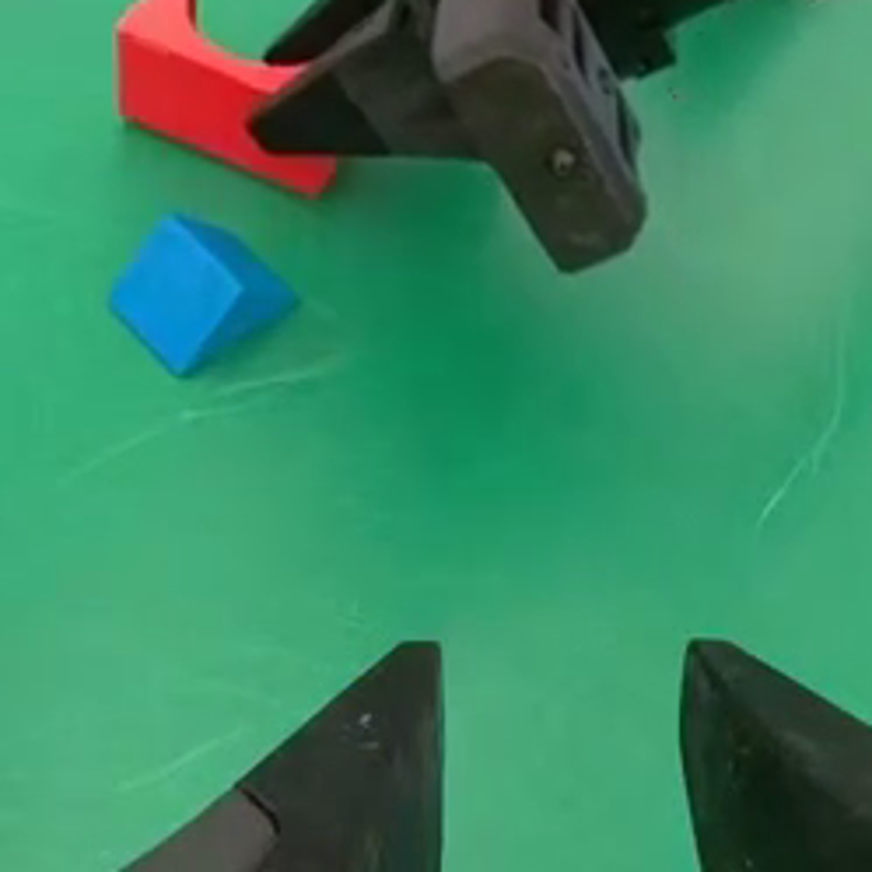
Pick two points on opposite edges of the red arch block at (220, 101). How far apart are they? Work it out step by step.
Real size: about 6.5 cm
Opposite edges: (124, 21), (323, 187)
Apparent size = sqrt((323 - 124)^2 + (187 - 21)^2) = 259 px
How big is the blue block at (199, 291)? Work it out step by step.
Real size: about 3.4 cm
Opposite edges: (148, 343), (245, 246)
Apparent size = sqrt((245 - 148)^2 + (343 - 246)^2) = 137 px
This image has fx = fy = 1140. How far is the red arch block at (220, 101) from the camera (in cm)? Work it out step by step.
Depth = focal length * real size / apparent size = 1140 * 6.5 / 259 = 28.6 cm
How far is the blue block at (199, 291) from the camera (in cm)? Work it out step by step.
Depth = focal length * real size / apparent size = 1140 * 3.4 / 137 = 28.3 cm
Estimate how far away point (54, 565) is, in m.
0.254
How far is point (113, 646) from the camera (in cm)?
24.8
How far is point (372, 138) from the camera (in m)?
0.281
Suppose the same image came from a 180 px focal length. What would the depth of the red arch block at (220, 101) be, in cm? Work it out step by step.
Depth = focal length * real size / apparent size = 180 * 6.5 / 259 = 4.5 cm
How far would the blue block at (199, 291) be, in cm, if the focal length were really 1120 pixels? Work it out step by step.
Depth = focal length * real size / apparent size = 1120 * 3.4 / 137 = 27.8 cm
